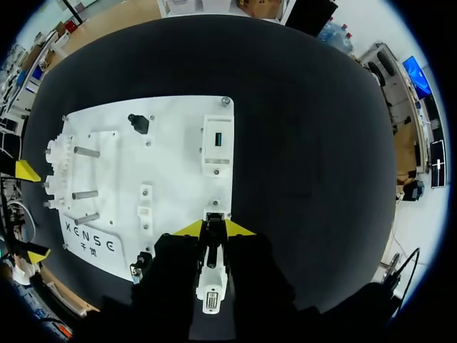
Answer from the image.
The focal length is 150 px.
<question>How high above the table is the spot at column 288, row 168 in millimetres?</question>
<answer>0 millimetres.</answer>
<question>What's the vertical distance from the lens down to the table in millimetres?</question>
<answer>160 millimetres.</answer>
